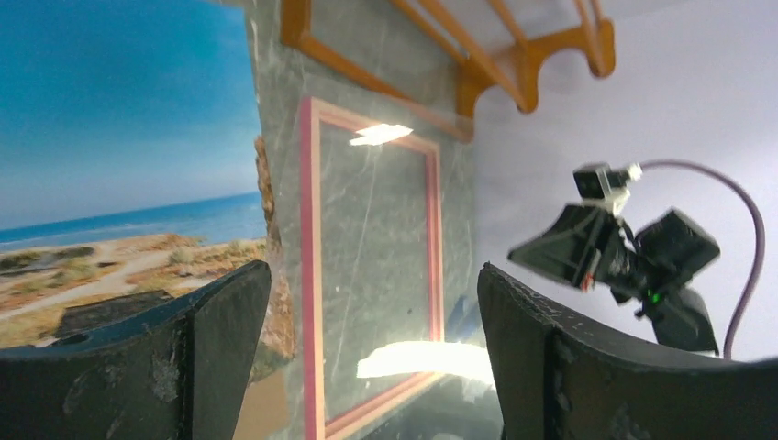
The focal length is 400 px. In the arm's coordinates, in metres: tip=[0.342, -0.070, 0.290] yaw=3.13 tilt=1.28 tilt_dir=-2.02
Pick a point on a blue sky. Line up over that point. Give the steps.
Blue sky: at (130, 119)
Spot straight below the gripper: (94, 274)
Offset right in the image ≈ 0.010 m
Offset up in the image ≈ 0.131 m
Image right, in the arm's axes = (cos(yaw), sin(yaw)) = (cos(3.13), sin(3.13)) = (-1.000, 0.012)
Image up, in the arm's axes = (-sin(yaw), cos(yaw)) = (-0.012, -1.000)
Move = offset right × image right + offset up × image up = 0.010 × (-1.000, 0.012) + 0.131 × (-0.012, -1.000) = (-0.012, -0.131) m
New position = tip + move = (0.342, -0.070) + (-0.012, -0.131) = (0.330, -0.201) m
Length of the move = √((-0.012)² + (-0.131)²) = 0.132 m
Lined up before moving (within 0.02 m)? 0.132 ≥ 0.02, so no
